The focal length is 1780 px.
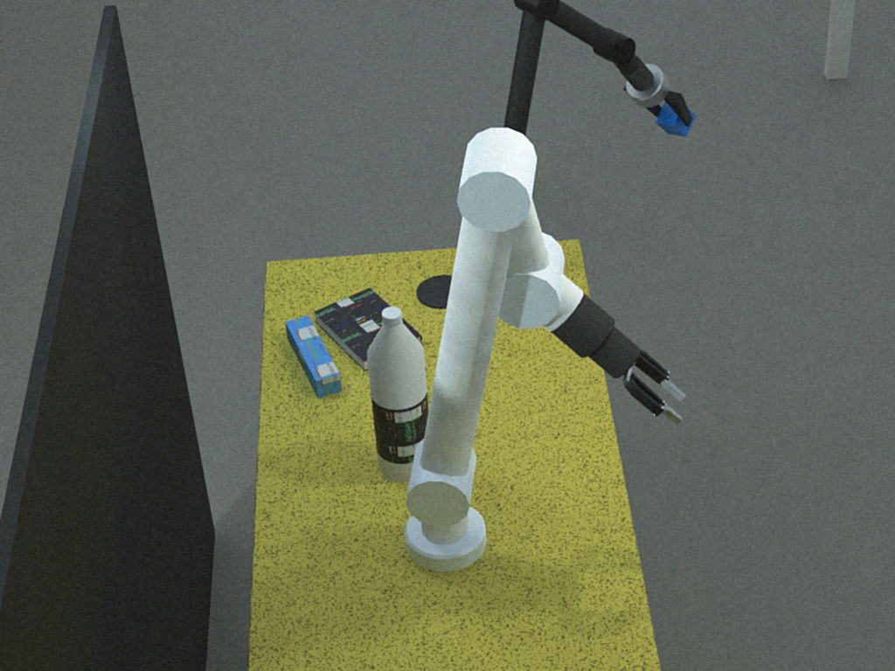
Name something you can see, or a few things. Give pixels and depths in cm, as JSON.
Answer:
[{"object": "box", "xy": [313, 356], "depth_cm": 304.7}, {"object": "book", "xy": [356, 323], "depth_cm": 313.9}]

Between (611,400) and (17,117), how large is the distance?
210.2cm

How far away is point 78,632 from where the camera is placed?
2.330 meters

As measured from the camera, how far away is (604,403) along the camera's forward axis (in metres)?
2.975

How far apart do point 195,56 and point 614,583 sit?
3.141 m

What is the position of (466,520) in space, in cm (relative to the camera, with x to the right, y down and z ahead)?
(2.8, 27.9, 269.0)

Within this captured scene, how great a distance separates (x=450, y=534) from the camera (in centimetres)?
267.7

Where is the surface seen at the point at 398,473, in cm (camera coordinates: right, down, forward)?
(-7.9, 22.1, 284.0)

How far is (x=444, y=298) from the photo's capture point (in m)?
3.213

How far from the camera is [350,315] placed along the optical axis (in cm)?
315.7

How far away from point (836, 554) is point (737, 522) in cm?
21.5

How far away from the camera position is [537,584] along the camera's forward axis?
266.3 centimetres

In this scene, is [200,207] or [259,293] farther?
[200,207]

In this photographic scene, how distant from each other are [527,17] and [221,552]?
1.394 metres

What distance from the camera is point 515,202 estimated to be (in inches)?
88.98

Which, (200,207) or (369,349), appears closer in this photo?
(369,349)

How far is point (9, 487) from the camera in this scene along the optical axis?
2087 millimetres
